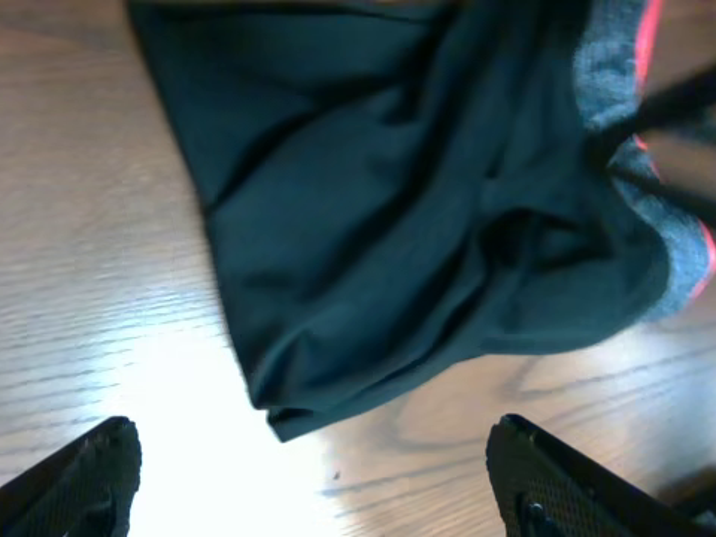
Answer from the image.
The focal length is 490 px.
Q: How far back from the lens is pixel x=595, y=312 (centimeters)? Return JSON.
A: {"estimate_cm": 30.0}
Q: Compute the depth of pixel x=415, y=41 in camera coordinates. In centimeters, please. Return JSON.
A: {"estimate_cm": 26.2}
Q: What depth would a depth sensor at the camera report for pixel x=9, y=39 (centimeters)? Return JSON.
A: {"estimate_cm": 18.3}
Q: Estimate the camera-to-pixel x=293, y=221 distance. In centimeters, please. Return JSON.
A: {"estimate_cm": 24.5}
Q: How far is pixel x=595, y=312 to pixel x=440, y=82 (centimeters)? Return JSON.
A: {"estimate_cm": 16.3}
